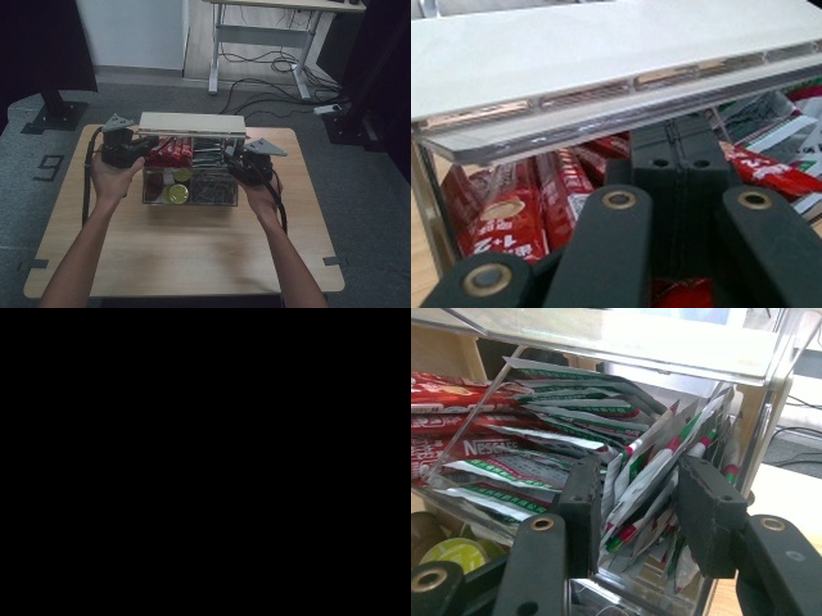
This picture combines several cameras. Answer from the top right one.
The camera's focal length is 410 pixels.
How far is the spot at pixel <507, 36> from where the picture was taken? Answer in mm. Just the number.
177
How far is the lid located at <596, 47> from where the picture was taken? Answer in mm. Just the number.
183
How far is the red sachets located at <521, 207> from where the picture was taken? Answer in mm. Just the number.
152
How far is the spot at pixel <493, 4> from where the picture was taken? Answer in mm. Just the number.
1933
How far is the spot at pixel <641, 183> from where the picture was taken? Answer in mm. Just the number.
91
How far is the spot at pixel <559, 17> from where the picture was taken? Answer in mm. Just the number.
197
